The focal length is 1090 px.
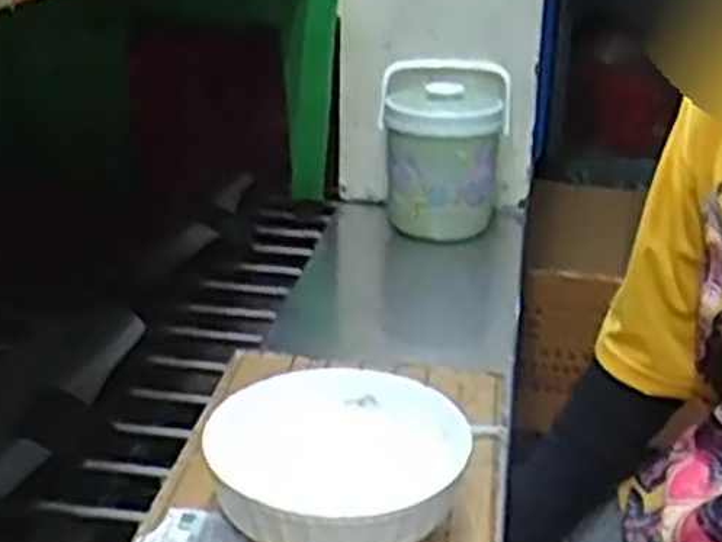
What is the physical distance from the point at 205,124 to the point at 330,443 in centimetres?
73.7

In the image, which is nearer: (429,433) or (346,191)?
(429,433)

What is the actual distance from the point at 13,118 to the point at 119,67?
157mm

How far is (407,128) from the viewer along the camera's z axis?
1.268 m

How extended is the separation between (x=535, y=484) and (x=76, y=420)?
0.385m

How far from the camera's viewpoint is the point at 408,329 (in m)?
1.431

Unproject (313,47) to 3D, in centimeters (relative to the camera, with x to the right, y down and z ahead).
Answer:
(-6.0, -28.1, 138.8)

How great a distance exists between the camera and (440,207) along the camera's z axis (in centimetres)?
131.8

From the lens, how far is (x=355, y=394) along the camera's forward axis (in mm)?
818

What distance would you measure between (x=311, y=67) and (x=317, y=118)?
0.245ft

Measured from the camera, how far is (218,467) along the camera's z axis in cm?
83.0

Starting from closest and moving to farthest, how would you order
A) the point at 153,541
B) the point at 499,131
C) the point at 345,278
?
the point at 153,541, the point at 499,131, the point at 345,278

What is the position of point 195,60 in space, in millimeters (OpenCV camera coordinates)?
(-206, -262, 1379)

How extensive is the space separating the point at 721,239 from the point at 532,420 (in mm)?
1023

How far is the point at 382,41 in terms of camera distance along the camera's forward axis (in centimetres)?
139.7

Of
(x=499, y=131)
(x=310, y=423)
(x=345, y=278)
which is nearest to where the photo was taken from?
(x=310, y=423)

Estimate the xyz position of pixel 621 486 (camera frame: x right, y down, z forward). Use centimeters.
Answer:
(21.8, 18.0, 90.8)

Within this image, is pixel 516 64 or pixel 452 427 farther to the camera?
pixel 516 64

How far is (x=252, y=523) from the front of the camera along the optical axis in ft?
2.242

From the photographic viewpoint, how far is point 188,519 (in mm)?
770

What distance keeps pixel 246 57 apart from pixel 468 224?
347mm

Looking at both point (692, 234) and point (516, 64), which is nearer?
point (692, 234)

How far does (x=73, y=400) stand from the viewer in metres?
0.915
